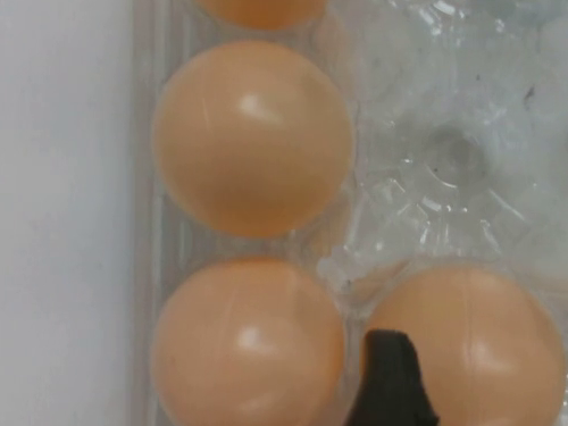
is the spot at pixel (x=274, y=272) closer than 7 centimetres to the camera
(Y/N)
N.

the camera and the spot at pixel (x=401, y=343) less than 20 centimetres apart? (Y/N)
Y.

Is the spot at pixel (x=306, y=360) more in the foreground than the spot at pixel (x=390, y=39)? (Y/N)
Y.

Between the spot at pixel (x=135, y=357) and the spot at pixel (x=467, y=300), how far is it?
Close to 9.6 centimetres.

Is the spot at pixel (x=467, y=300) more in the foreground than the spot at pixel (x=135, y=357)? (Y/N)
Y.

